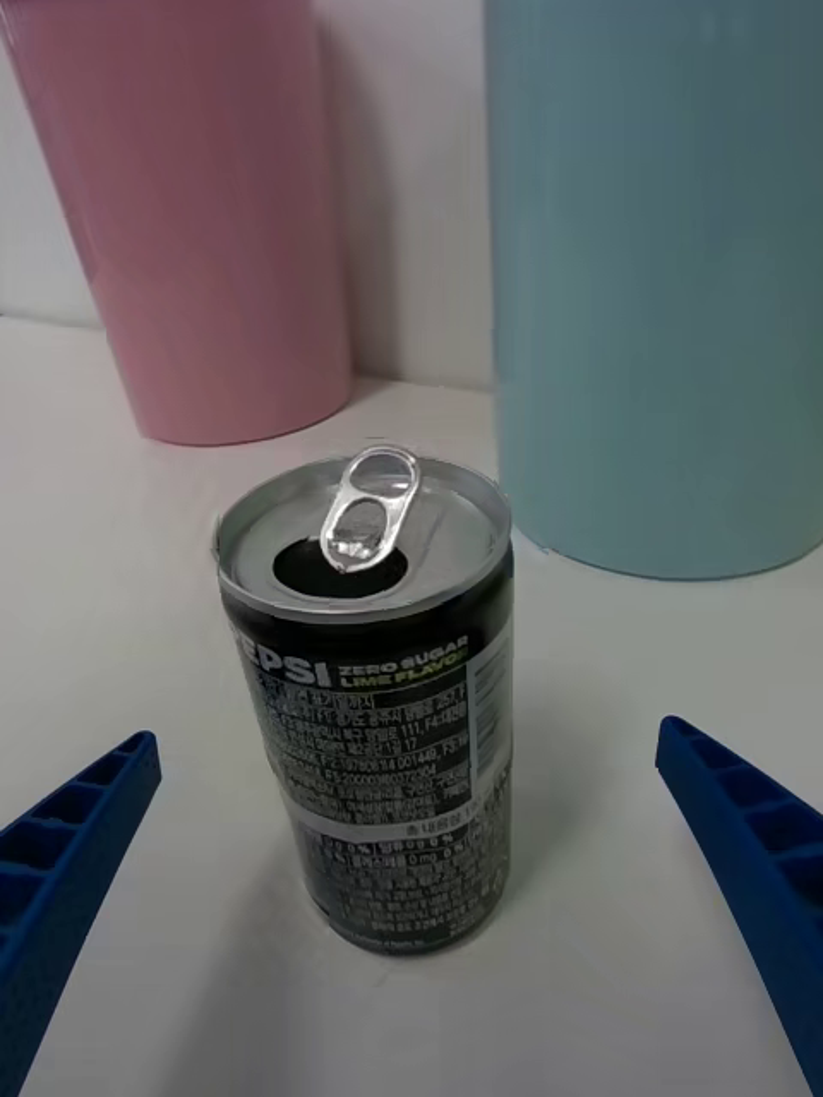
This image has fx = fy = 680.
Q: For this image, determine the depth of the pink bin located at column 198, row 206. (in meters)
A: 0.34 meters
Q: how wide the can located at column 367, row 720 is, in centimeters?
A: 5 centimeters
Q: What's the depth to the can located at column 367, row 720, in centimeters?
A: 11 centimeters
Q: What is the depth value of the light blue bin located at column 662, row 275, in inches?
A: 8 inches
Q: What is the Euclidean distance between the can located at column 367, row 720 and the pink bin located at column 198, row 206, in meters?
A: 0.32 meters
